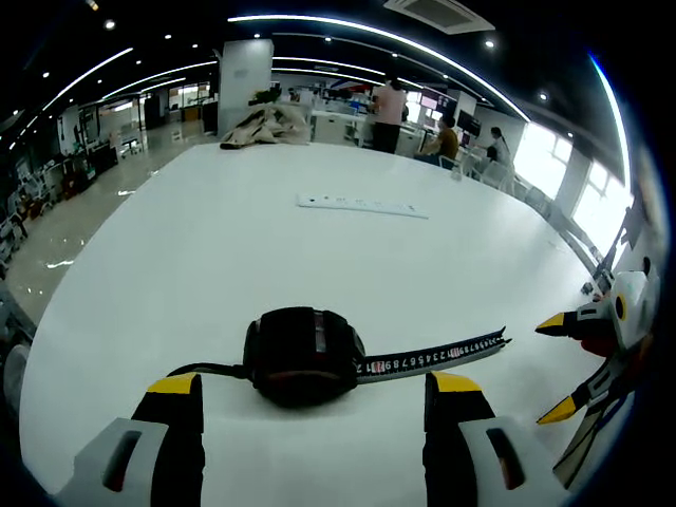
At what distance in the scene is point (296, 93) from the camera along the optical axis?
4.141 meters

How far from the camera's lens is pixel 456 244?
1.326ft

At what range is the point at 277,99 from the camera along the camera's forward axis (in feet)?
8.630

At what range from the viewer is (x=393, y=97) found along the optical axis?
6.595 ft

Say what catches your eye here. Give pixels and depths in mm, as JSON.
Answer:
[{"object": "case", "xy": [304, 354], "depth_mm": 125}]

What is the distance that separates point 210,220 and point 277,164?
0.329m

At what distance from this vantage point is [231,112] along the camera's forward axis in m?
0.866

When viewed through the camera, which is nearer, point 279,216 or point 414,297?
point 414,297

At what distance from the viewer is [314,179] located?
0.526 metres

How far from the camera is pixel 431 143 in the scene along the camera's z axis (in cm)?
246.4

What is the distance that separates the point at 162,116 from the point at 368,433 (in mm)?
6827

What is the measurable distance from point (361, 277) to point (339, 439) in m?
0.202

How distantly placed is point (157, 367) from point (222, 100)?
553.8 centimetres

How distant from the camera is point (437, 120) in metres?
2.583

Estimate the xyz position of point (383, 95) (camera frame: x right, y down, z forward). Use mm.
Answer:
(722, -2076, 2039)

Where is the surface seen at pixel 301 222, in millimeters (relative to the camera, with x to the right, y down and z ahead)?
(-38, -77, 373)

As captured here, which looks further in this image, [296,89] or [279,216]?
[296,89]

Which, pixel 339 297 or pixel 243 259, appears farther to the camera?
pixel 243 259
